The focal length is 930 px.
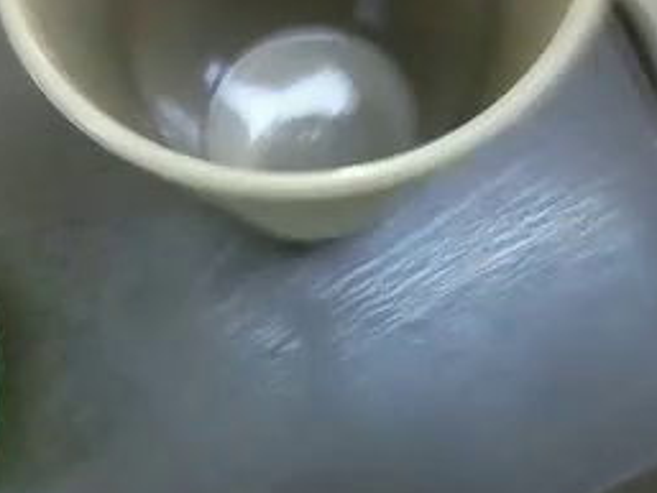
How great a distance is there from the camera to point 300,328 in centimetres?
28.0

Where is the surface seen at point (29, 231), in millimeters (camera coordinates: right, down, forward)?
(-94, -6, 283)

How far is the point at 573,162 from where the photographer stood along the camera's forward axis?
283 mm

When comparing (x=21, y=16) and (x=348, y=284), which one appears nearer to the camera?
(x=21, y=16)

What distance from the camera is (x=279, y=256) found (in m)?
0.28

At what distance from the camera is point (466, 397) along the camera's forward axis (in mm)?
279

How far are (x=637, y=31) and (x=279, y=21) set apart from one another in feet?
0.38

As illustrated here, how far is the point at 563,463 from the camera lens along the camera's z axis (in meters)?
0.28

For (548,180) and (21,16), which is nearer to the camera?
(21,16)

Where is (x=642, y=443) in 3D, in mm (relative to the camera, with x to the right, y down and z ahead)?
(100, 62, 279)

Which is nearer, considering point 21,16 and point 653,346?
point 21,16

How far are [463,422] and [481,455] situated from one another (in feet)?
0.04

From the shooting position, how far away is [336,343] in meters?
0.28

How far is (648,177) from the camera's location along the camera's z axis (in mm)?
284

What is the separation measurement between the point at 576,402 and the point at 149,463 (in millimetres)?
134

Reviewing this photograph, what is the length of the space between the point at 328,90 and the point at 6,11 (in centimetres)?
17.0

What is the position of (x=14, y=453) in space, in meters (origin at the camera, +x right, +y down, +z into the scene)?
(-0.100, 0.063, 0.277)

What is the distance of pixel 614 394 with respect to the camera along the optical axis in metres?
0.28

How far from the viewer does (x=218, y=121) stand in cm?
28.3

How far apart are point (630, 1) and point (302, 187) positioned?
0.704ft
